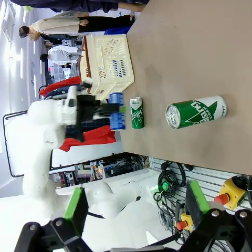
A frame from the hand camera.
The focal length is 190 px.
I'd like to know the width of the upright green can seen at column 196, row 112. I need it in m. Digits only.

0.048

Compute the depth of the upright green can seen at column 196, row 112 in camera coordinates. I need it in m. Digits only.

0.355

